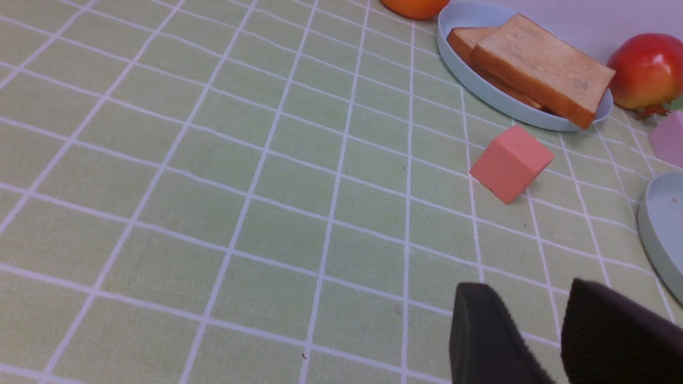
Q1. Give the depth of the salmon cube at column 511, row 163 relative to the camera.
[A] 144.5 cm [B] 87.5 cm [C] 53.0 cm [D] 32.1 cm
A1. [D] 32.1 cm

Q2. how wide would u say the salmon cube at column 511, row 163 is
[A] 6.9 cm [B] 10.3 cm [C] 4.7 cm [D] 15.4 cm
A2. [C] 4.7 cm

